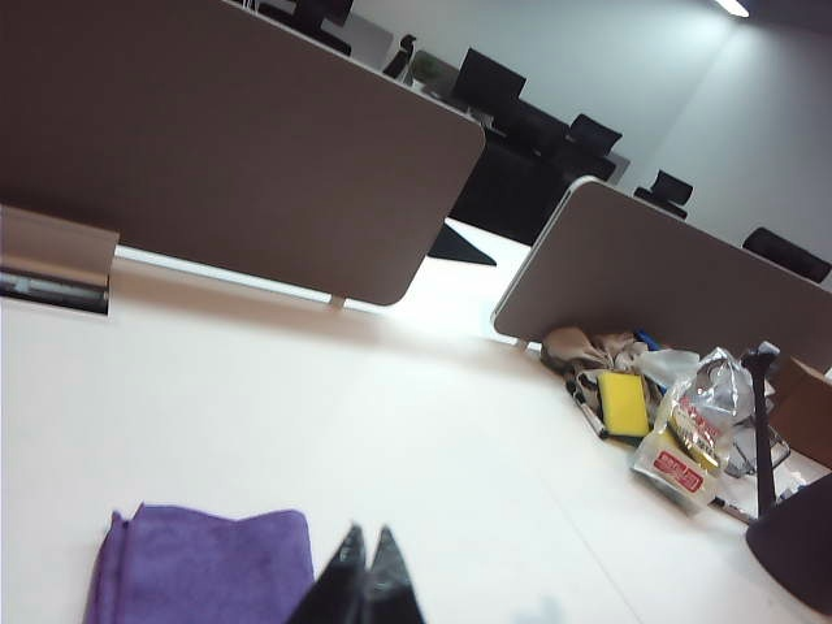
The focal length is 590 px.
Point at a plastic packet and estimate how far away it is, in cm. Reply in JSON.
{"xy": [685, 451], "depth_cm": 87.9}
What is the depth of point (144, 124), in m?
0.660
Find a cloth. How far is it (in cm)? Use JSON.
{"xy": [172, 566], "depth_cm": 41.6}
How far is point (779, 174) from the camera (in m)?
4.600
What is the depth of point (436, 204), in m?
0.867
